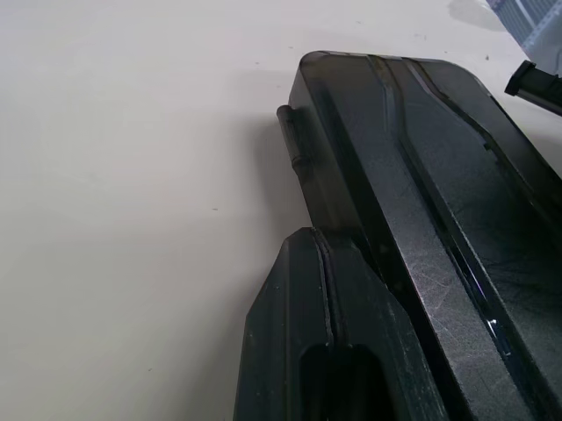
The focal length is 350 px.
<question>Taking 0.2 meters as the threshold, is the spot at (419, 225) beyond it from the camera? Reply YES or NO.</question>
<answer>NO</answer>
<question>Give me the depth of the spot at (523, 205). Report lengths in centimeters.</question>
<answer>9.9 centimeters</answer>
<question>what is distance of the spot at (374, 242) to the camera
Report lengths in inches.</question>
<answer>3.2 inches</answer>
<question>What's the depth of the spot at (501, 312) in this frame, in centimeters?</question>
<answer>7.4 centimeters</answer>
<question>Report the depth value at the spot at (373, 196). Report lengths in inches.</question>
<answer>3.4 inches</answer>
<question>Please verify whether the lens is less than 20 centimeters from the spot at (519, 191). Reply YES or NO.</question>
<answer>YES</answer>
